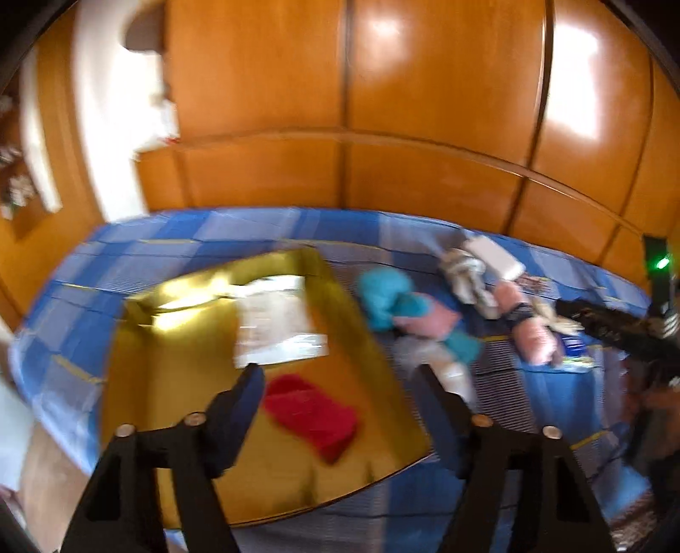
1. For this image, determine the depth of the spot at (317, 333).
11.3 inches
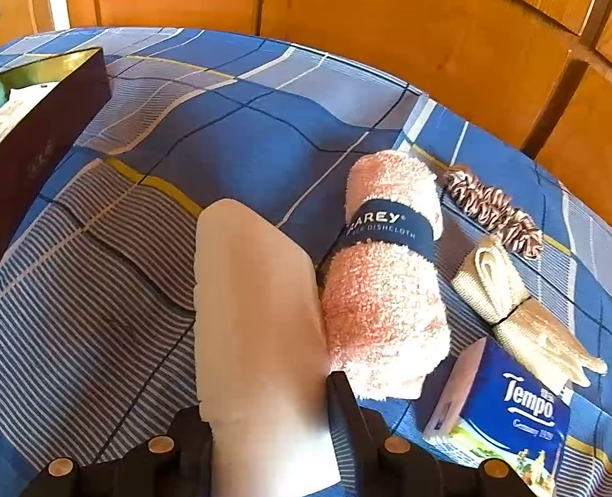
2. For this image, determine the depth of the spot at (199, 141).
8.4 inches
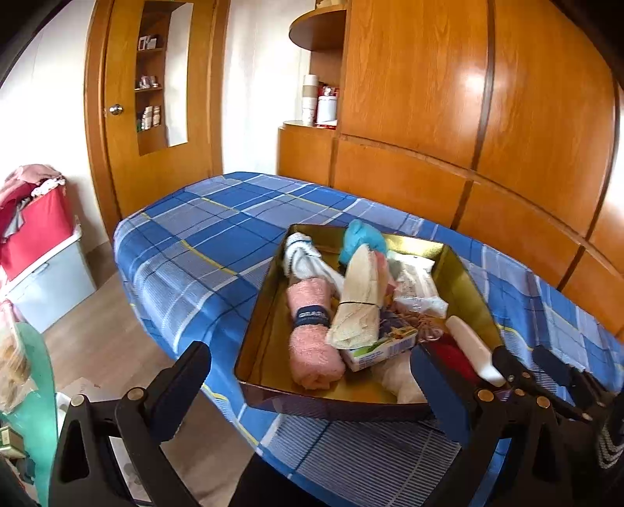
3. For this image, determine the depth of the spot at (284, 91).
42.4 inches
